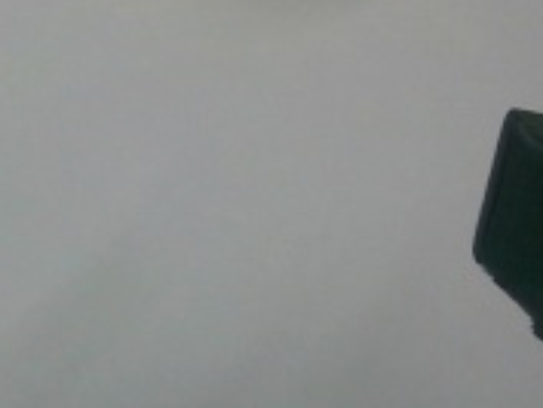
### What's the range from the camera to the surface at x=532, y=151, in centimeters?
8.7

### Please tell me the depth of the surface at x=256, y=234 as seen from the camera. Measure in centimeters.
20.7

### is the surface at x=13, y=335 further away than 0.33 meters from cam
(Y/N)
N

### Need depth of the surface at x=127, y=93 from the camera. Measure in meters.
0.260

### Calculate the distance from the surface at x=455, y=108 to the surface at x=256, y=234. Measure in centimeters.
8.7

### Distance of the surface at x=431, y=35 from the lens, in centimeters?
27.7

